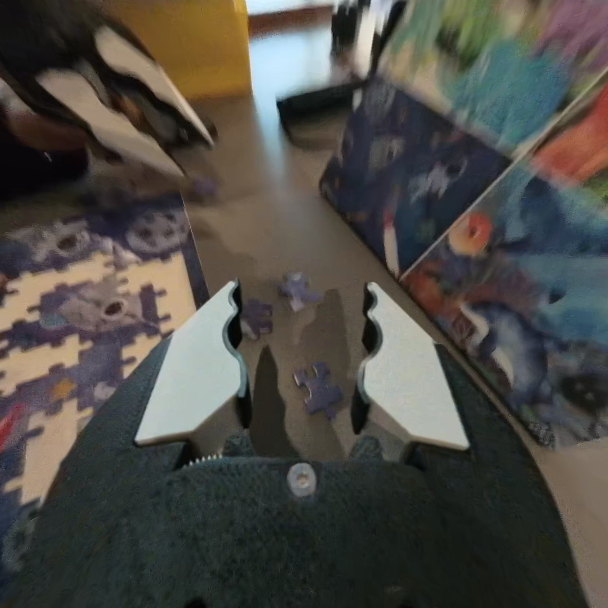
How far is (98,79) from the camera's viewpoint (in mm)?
213

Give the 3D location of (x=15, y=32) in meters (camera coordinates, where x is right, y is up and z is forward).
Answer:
(-0.198, 0.186, 0.175)

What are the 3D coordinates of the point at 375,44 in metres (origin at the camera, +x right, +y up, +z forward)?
(0.119, 0.432, 0.424)

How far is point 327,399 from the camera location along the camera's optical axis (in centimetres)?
18.4

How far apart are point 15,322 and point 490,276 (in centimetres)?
37.5

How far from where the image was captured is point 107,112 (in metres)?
0.189

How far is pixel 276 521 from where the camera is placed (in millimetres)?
45

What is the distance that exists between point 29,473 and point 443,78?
1.266ft

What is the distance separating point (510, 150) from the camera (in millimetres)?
161

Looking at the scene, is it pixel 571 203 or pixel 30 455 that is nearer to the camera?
pixel 571 203

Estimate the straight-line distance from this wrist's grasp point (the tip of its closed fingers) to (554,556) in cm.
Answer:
13.1

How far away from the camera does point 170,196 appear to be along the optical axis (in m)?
0.292

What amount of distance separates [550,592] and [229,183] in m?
0.346

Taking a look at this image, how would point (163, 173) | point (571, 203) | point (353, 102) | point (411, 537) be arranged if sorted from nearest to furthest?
point (411, 537), point (571, 203), point (163, 173), point (353, 102)

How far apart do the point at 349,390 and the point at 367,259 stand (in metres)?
0.126

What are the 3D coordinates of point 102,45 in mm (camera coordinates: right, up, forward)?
(-153, 196, 193)

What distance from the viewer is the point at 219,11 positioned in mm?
325

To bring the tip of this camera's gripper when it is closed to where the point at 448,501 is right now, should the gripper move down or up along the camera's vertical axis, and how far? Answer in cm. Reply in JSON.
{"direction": "down", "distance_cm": 5.1}

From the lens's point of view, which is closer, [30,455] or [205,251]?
[30,455]

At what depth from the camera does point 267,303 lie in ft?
0.732

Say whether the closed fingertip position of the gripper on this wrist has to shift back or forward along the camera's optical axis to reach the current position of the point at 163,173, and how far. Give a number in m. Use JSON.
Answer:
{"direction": "forward", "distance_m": 0.160}

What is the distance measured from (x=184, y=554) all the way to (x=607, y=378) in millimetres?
211

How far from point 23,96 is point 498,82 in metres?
0.320

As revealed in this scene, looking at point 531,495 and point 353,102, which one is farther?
point 353,102

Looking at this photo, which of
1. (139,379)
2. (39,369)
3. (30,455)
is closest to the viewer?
(139,379)

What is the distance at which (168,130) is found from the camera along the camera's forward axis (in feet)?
0.798

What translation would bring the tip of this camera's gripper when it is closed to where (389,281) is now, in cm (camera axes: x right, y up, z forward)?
(7.8, 0.6, 8.1)
